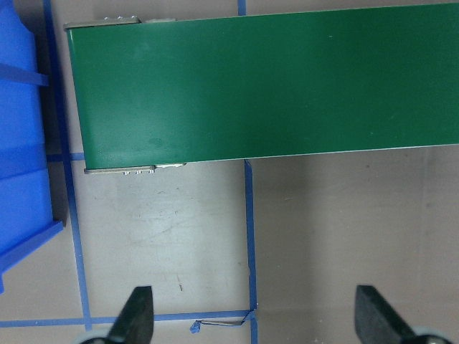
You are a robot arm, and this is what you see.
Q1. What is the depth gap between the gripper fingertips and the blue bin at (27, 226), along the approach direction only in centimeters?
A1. 22.0 cm.

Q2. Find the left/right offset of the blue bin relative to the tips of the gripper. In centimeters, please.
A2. 24.8 cm to the left.

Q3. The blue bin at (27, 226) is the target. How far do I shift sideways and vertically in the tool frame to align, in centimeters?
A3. 24.8 cm to the left / 2.7 cm down.

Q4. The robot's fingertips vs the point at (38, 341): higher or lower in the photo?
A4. Higher.

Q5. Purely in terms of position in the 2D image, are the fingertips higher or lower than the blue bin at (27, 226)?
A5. Lower.

